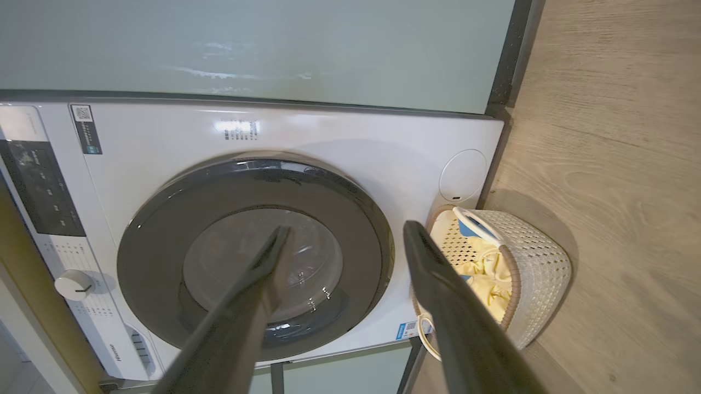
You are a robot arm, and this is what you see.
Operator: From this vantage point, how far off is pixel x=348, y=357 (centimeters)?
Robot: 70.4
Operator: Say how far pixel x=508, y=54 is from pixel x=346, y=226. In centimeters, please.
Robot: 41.6
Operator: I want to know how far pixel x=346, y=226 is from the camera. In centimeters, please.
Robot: 47.5
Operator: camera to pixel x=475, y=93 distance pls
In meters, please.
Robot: 0.466
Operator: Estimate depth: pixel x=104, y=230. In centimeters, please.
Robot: 40.0
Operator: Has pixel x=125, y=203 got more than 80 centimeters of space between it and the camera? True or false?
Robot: false
